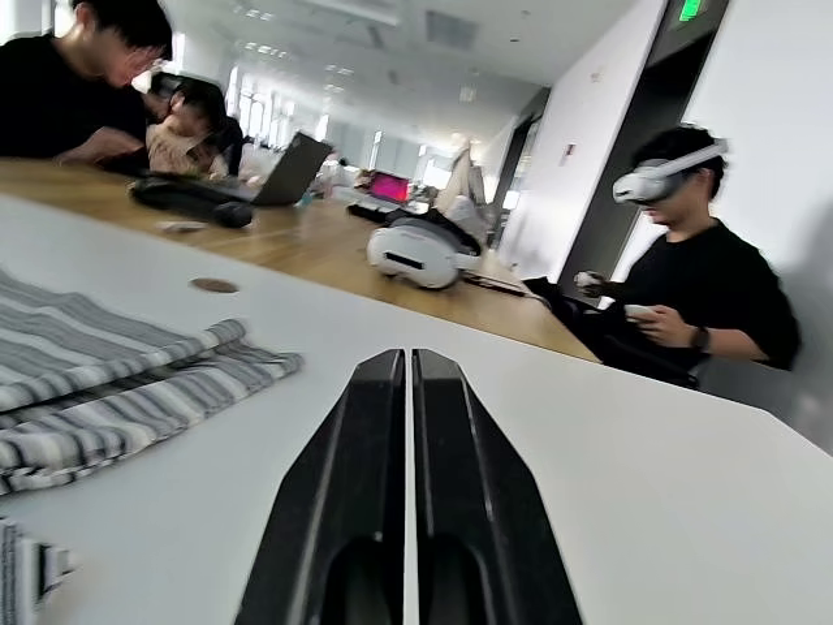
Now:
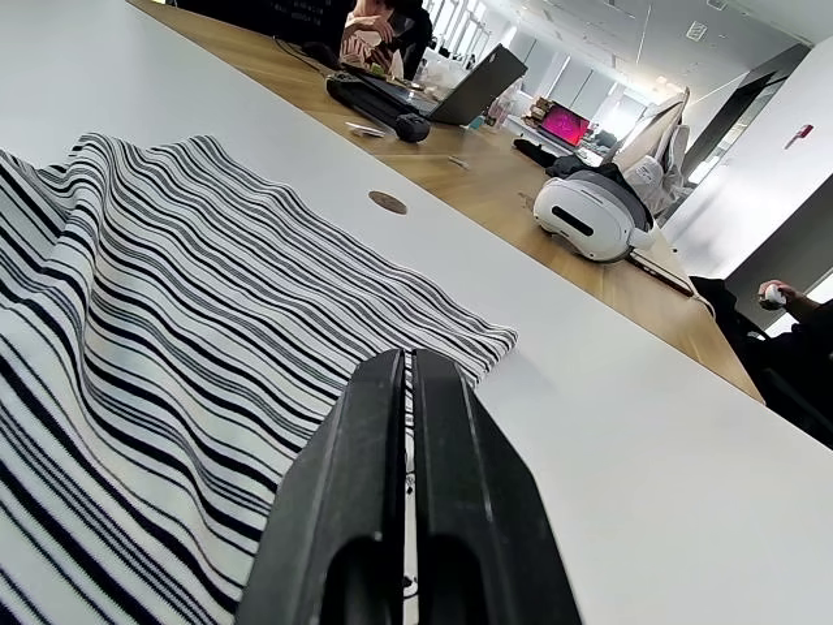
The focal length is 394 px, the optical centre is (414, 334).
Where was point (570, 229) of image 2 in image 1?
[405, 268]
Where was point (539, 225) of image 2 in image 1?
[380, 272]
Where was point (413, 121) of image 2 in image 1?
[231, 209]
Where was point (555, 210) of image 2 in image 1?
[386, 255]
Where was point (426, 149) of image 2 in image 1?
[254, 230]
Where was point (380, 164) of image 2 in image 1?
[202, 253]
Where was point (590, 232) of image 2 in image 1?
[421, 266]
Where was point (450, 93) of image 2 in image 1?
[268, 178]
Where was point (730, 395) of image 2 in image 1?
[570, 363]
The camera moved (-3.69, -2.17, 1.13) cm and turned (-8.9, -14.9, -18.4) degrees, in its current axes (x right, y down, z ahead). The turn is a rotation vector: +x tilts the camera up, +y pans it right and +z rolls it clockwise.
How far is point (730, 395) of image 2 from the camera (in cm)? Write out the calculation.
Same point in image 1: (570, 363)
Lens distortion: small
Corrected for the turn = (570, 363) rotated by (8.9, 14.9, 18.4) degrees = (691, 375)
Disparity in x = 691 - 730 = -39 px
Pixels from centre = 691 - 414 = 277 px
Depth = (focal length * move right - pixels from centre * move ahead) / disparity = (394 * (-3.69) - 277 * 1.13) / (-39) = (-1453.86 - 313.01) / (-39) = -1766.87 / (-39) = 45.3 cm
